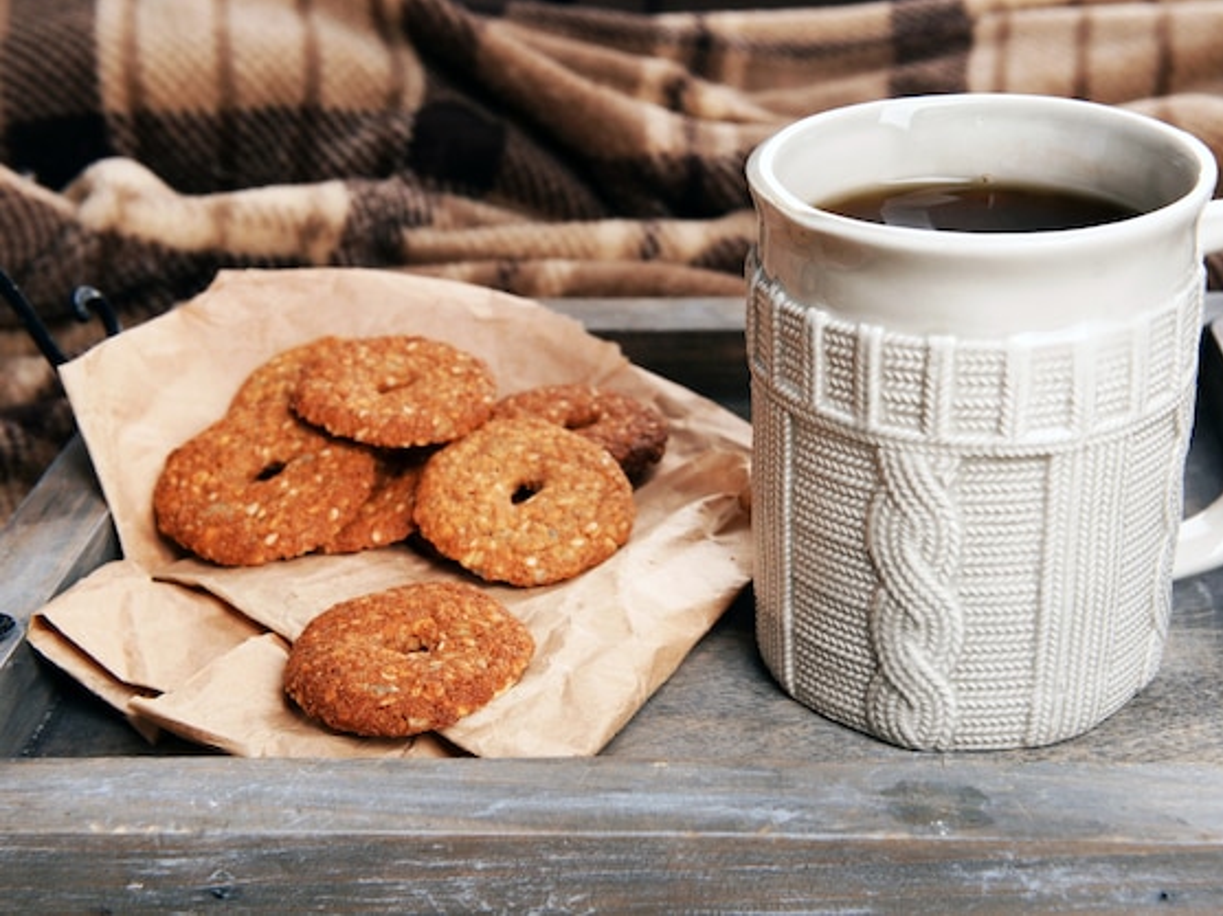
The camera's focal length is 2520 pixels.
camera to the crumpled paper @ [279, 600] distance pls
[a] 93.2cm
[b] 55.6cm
[b] 55.6cm
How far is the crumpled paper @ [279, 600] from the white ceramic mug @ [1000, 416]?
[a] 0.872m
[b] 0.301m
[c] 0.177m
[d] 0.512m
[c] 0.177m
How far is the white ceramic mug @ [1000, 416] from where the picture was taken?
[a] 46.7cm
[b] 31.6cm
[a] 46.7cm
